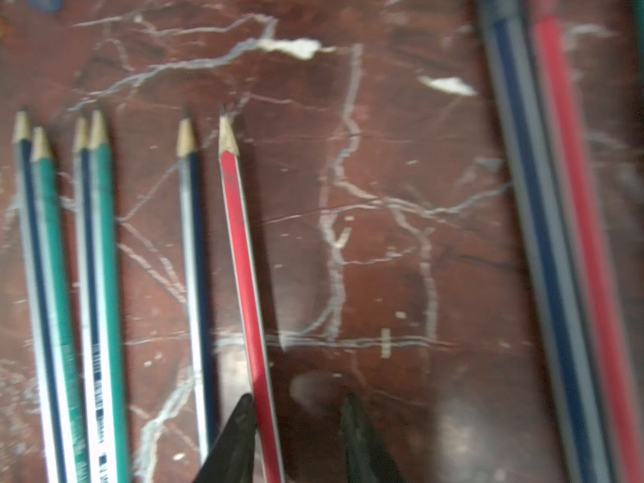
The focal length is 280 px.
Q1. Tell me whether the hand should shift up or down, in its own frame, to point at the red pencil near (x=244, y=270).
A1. up

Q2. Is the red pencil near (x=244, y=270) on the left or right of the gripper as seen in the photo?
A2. left

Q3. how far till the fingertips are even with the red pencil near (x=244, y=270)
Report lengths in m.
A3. 0.024

